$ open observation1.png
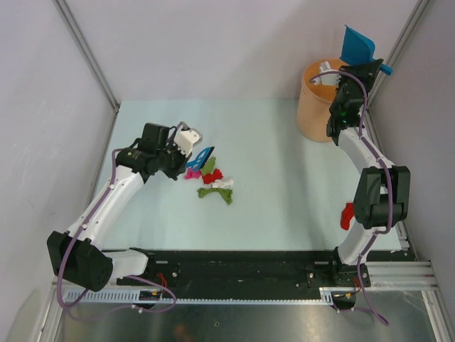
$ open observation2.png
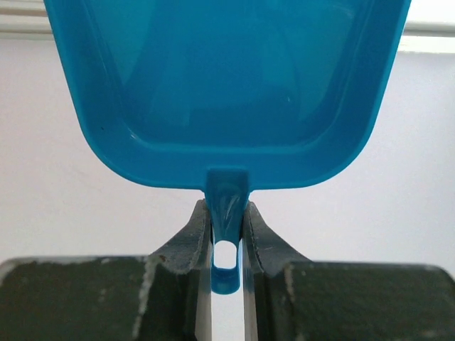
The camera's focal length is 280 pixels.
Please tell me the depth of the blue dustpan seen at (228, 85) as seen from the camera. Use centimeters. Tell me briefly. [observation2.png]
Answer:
11.7cm from the camera.
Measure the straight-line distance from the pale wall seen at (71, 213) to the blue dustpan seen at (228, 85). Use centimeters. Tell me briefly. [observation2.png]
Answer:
Straight line: 27.1cm.
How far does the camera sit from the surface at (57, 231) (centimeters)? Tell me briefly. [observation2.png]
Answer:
Somewhere near 30.1cm.
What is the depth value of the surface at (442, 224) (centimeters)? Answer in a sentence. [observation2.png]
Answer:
It's about 34.0cm away.
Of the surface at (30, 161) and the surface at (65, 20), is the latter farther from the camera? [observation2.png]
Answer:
No.
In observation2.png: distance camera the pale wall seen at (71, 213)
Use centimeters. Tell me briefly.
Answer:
Close to 30.7cm.
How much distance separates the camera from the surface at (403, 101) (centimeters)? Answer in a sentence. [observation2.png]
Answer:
I'd estimate 35.2cm.
